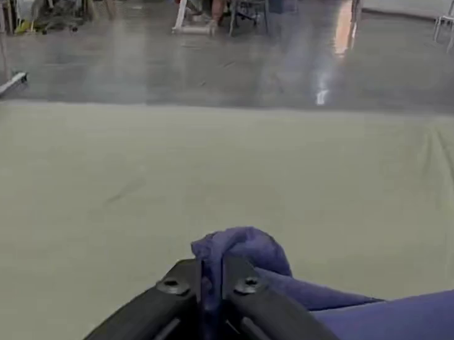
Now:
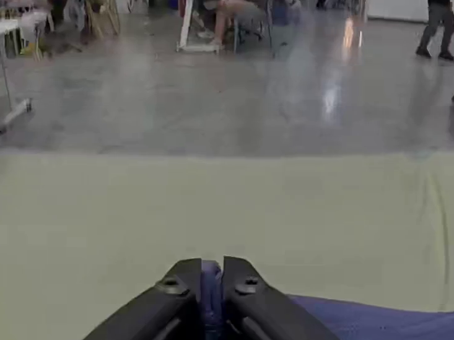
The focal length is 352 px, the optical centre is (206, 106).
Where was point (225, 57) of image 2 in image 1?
[220, 40]
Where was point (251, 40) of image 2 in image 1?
[247, 25]
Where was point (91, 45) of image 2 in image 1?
[86, 25]
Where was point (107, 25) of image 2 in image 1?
[103, 7]
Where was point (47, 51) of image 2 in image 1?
[42, 29]
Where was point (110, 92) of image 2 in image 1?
[106, 67]
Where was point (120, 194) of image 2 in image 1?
[124, 137]
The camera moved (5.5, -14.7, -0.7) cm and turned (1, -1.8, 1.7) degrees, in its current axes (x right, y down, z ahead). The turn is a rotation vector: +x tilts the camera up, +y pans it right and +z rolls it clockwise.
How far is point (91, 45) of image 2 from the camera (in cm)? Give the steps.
In image 1: (86, 25)
Lens distortion: too large to triangulate
Estimated depth ≈ 469.8 cm
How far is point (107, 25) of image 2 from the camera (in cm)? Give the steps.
In image 1: (103, 7)
Lens distortion: too large to triangulate
Estimated depth ≈ 543.9 cm
